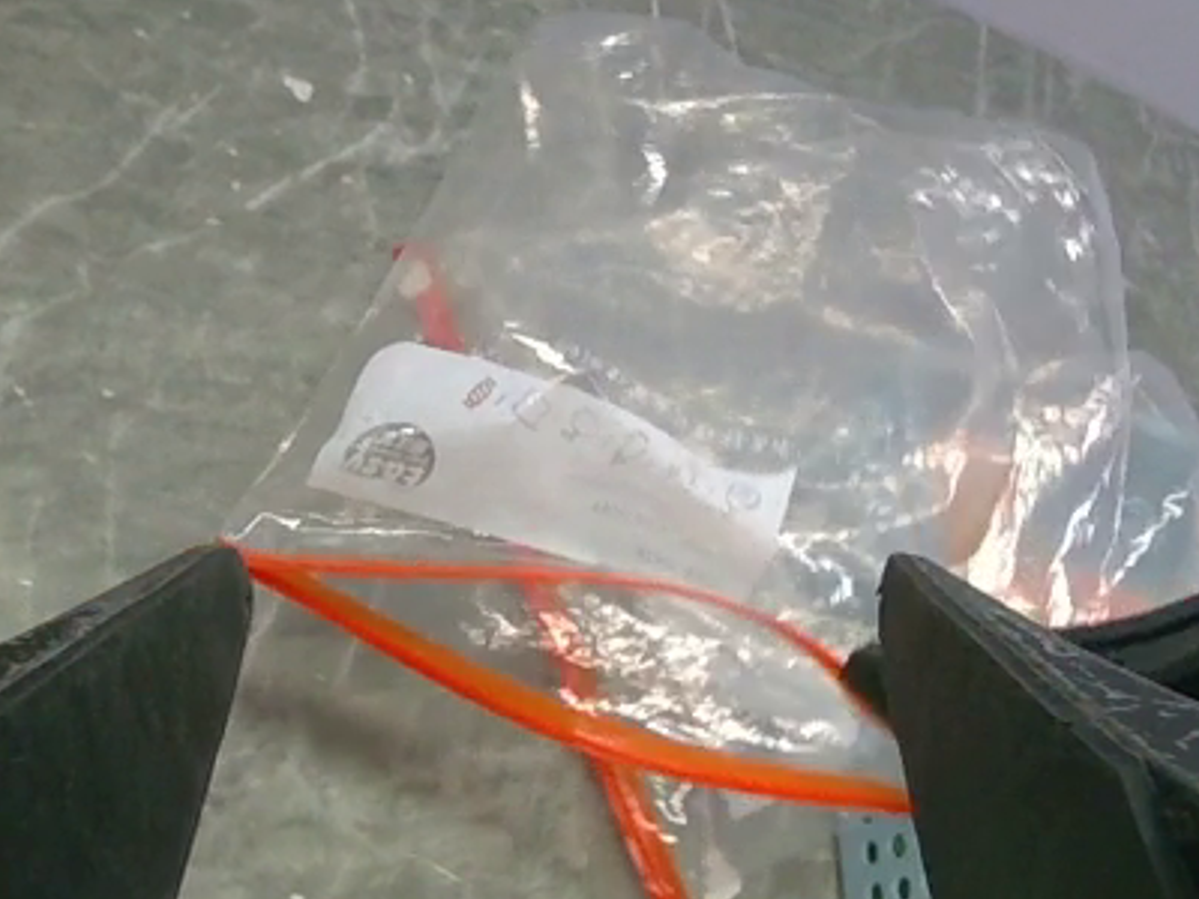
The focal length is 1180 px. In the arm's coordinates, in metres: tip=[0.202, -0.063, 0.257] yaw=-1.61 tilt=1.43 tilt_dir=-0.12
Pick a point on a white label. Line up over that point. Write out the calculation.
White label: at (460, 442)
Going straight down, the gripper lands at: (179, 880)
Offset right in the picture ≈ 0.040 m
Offset up in the picture ≈ 0.114 m
Picture right, in the arm's axes = (cos(yaw), sin(yaw)) = (cos(-1.61), sin(-1.61)) = (-0.039, -0.999)
Picture up, in the arm's axes = (-sin(yaw), cos(yaw)) = (0.999, -0.039)
Move = offset right · picture right + offset up · picture up = 0.040 · (-0.039, -0.999) + 0.114 · (0.999, -0.039) = (0.112, -0.044) m
Target = tip + move = (0.202, -0.063) + (0.112, -0.044) = (0.314, -0.107) m
Length of the move = √(0.112² + (-0.044)²) = 0.120 m
Lined up to begin with (within 0.02 m)? 0.120 ≥ 0.02, so no
